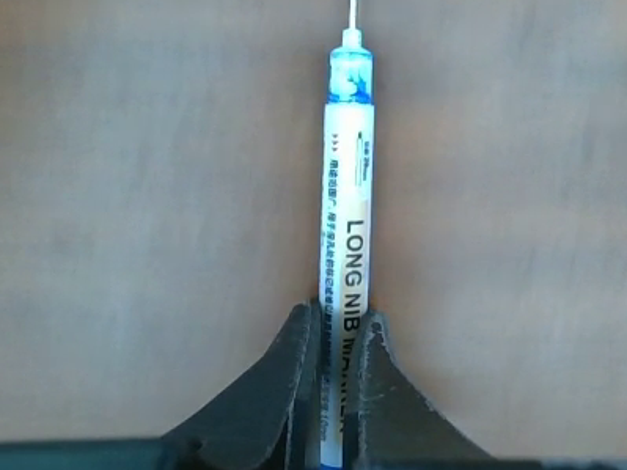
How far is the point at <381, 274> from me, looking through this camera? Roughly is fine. 15 centimeters.
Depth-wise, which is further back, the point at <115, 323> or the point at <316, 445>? The point at <115, 323>.
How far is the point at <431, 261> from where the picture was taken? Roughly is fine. 15 centimeters.
